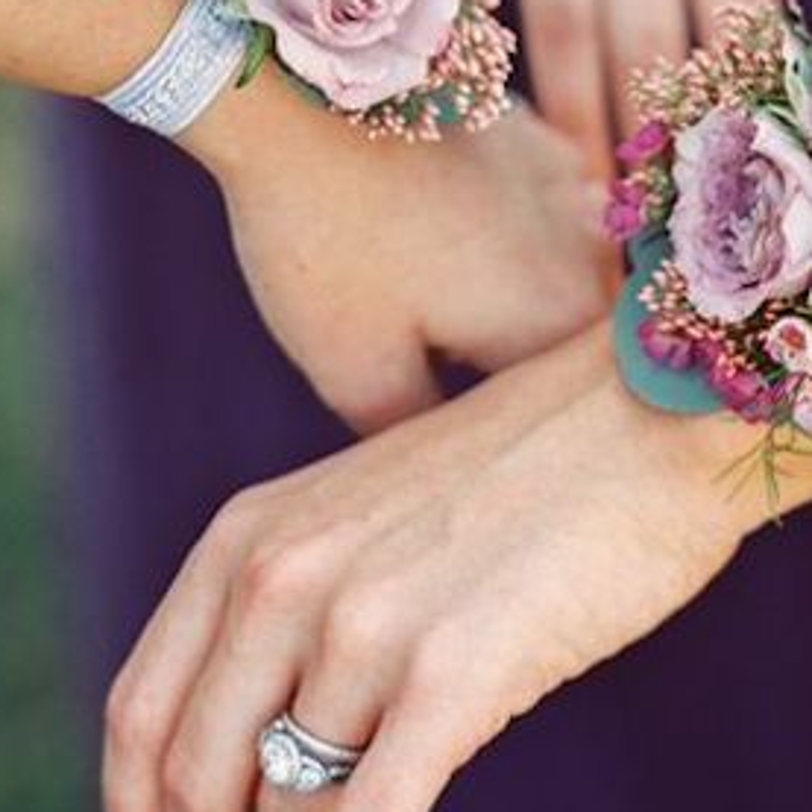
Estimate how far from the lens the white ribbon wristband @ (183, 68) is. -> The camera is 89.2cm from the white ribbon wristband @ (183, 68).
